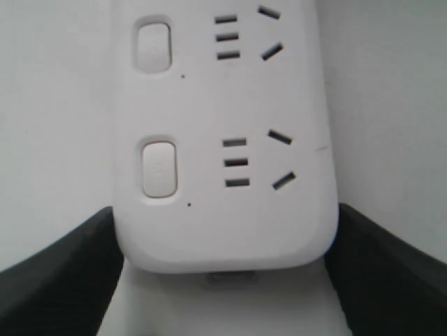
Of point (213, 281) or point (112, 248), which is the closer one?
point (112, 248)

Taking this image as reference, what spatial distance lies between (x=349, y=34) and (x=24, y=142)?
144 millimetres

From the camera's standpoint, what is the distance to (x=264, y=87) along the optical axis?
105mm

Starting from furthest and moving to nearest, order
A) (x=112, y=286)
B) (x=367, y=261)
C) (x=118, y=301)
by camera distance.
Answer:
(x=118, y=301)
(x=112, y=286)
(x=367, y=261)

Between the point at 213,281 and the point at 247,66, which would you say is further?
the point at 213,281

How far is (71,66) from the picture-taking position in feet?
0.500

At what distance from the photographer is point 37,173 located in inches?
5.78

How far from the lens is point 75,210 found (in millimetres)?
143

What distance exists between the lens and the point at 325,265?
127mm

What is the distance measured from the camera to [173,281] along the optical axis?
5.27 inches

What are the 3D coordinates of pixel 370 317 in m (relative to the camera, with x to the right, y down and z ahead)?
(0.040, 0.045, 0.094)

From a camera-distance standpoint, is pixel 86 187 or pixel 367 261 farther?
pixel 86 187

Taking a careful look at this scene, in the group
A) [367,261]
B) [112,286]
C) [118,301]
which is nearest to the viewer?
[367,261]

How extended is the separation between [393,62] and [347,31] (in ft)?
0.072

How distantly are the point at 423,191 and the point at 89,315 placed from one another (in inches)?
4.76

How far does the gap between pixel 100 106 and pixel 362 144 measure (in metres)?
0.109

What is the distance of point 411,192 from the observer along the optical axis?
0.129m

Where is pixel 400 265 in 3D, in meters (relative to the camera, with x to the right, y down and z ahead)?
(0.041, 0.026, 0.081)

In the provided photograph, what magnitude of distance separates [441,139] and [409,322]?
0.260ft

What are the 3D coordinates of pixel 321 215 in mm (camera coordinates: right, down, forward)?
(28, 18, 98)

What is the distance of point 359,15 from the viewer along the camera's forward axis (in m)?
0.142

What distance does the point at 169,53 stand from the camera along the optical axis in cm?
11.1
